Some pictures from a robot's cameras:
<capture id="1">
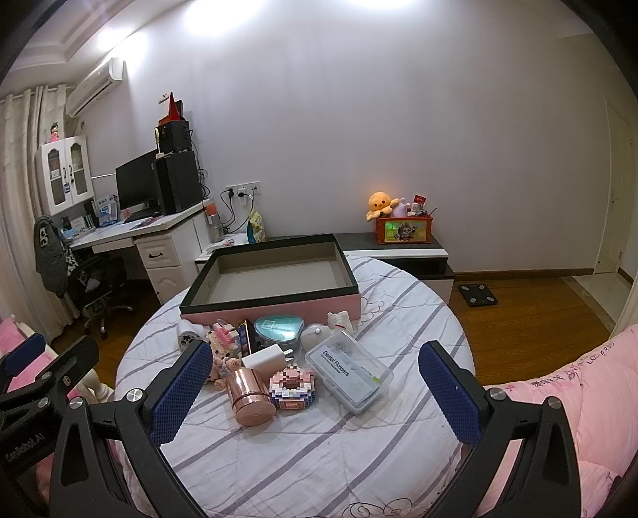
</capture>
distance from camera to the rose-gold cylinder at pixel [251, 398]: 0.22 m
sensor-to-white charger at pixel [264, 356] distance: 0.28 m
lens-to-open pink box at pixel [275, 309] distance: 0.35 m
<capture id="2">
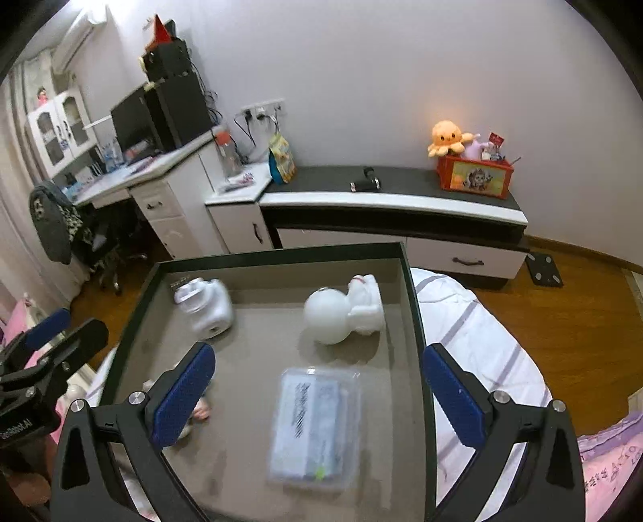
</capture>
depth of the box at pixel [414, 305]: 0.17 m
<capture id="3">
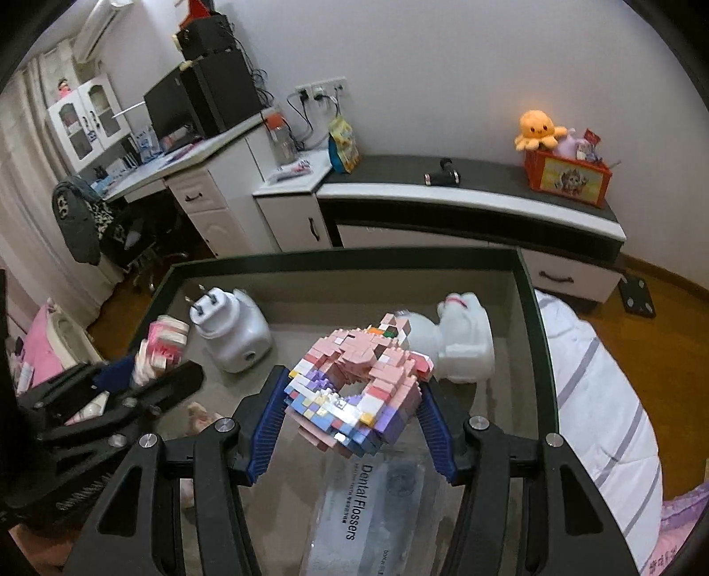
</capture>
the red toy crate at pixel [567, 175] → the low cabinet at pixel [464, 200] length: 0.42 m
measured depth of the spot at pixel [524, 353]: 0.12 m
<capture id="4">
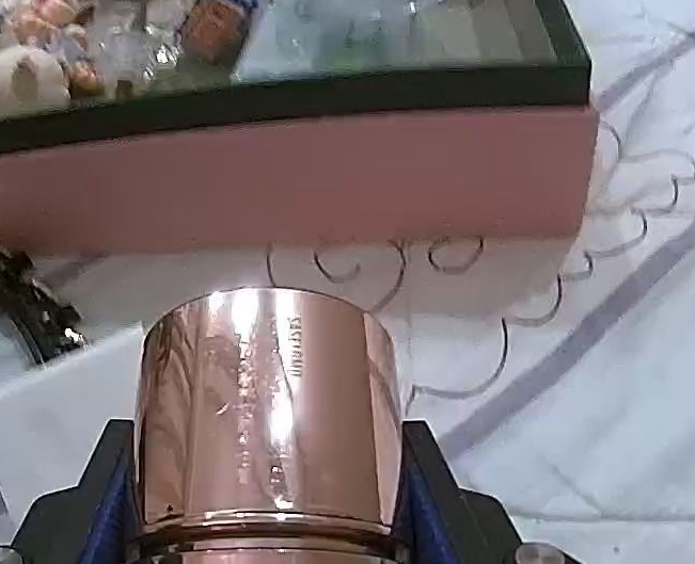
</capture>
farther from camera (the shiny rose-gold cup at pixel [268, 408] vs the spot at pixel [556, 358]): the spot at pixel [556, 358]
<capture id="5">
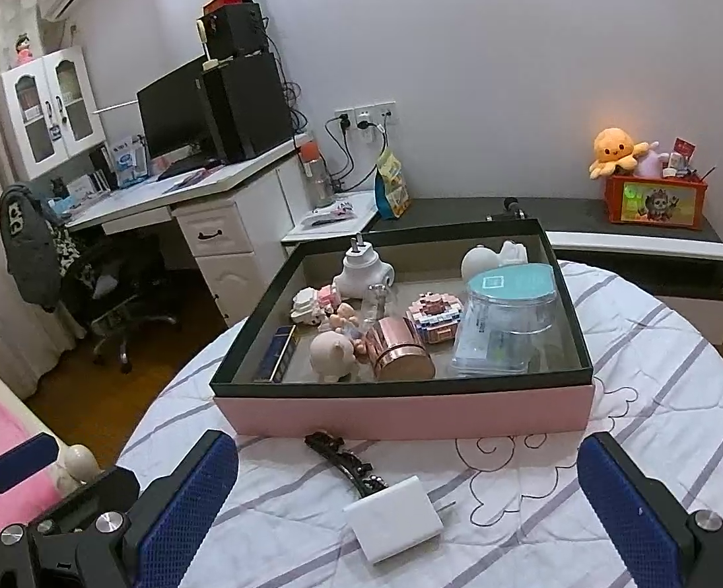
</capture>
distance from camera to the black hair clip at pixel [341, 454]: 0.28 m
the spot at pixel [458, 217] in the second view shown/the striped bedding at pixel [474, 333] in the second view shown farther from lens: the spot at pixel [458, 217] in the second view shown
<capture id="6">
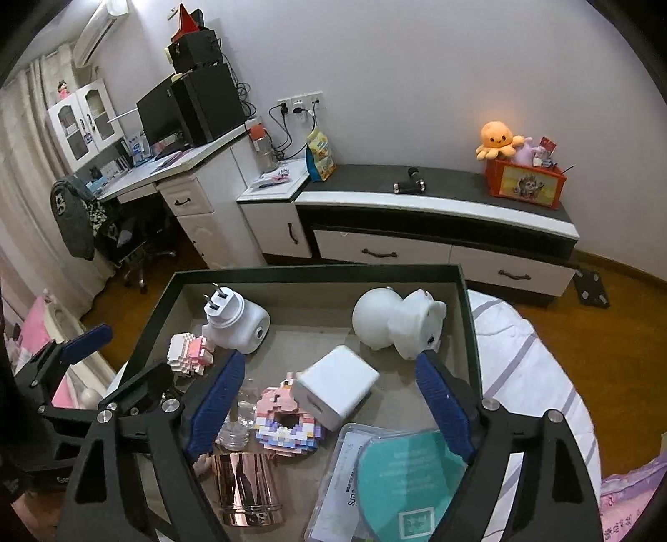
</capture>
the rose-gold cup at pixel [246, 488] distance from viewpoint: 0.11 m
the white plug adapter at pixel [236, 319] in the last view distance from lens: 0.20 m
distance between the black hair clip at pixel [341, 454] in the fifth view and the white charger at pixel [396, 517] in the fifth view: 0.08 m
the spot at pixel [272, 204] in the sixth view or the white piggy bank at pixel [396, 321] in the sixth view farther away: the spot at pixel [272, 204] in the sixth view
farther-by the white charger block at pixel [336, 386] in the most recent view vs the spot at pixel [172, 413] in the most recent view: 0.09 m
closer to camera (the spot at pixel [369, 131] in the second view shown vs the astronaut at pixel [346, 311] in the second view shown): the astronaut at pixel [346, 311] in the second view shown
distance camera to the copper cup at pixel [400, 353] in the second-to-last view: 0.29 m
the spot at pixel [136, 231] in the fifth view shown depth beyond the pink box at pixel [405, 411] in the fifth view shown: 1.75 m
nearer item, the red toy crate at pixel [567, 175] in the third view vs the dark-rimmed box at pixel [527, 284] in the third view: the dark-rimmed box
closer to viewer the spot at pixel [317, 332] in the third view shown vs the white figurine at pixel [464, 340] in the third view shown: the white figurine at pixel [464, 340] in the third view shown
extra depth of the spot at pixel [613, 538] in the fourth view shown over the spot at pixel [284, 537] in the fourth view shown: 0.05 m
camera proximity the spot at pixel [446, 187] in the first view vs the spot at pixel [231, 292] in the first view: the spot at pixel [231, 292] in the first view
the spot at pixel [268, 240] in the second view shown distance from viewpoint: 1.20 m
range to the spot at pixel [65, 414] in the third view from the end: 0.14 m
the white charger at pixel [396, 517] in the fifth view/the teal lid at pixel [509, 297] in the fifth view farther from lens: the teal lid
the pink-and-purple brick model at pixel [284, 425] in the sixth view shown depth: 0.16 m
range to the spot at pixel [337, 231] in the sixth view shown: 1.07 m
